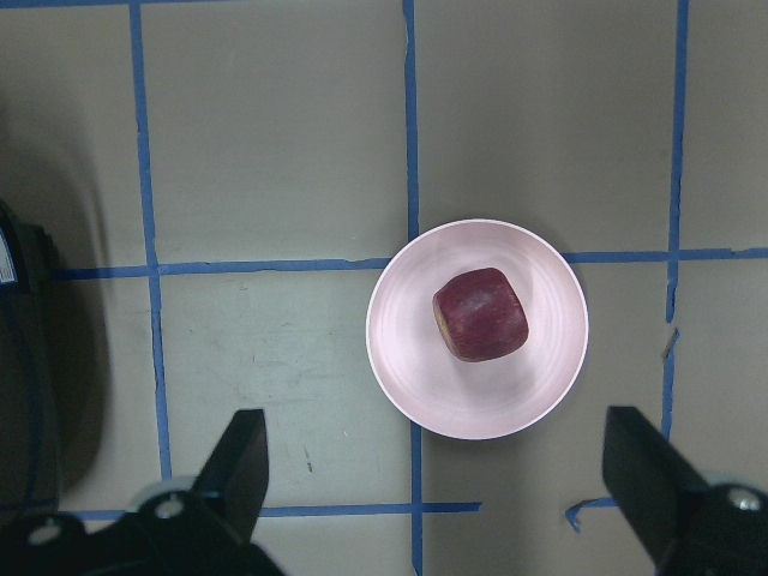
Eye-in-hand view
> How much more must the gripper move forward for its fingers to be level with the plate at <492, 399> in m? Number only.
0.343
> Would the tool's pointing direction hit within 0.03 m of the apple at <478, 309>?
no
> Given the gripper's current pointing direction, how far ahead of the fingertips is the apple at <478, 309> in m? Number only.
0.280
> Give the lateral move that would center the gripper on the plate at <492, 399>. [m]
right 0.072
